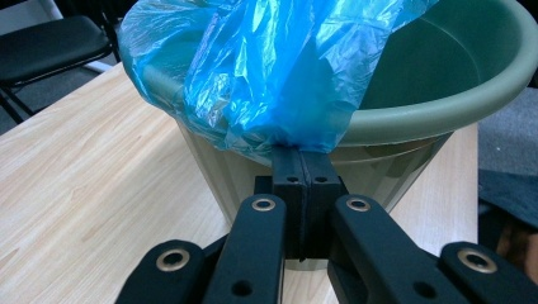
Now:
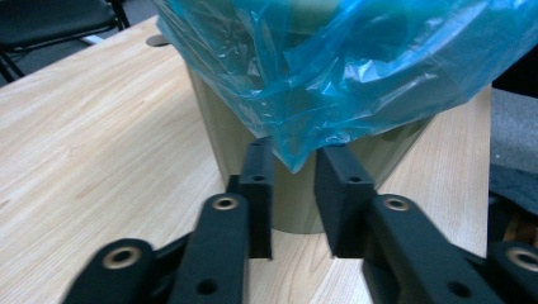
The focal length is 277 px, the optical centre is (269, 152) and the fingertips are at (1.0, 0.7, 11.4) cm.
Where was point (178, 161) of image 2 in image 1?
[176, 196]
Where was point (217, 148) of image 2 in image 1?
[210, 183]
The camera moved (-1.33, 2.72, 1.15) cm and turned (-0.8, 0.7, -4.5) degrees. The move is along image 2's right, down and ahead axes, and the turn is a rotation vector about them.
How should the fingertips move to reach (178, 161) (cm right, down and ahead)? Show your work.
Match in image 1: (176, 196)
Lens distortion: small
Without the rotation = (176, 196) rotated by (0.8, -0.7, 4.5) degrees = (169, 185)
Disparity in y = 185 - 161 = 24 px
Pixels from centre = 185 - 152 = 33 px
Depth = (focal length * move down - pixels from centre * move ahead) / disparity = (277 * 2.72 - 33 * 1.15) / 24 = (753.44 - 37.95) / 24 = 715.49 / 24 = 29.8 cm
Right of the camera = (x - centre x) * depth / focal length = (178 - 269) * 29.8 / 277 = -9.8 cm
Down from the camera = (y - centre y) * depth / focal length = (161 - 152) * 29.8 / 277 = 1.0 cm
Offset = (right, down, depth) - fingertips = (-9.8, 1.0, 29.8) - (1.0, 0.7, 11.4) = (-10.8, 0.3, 18.4) cm
Is that point where the fingertips would close? no
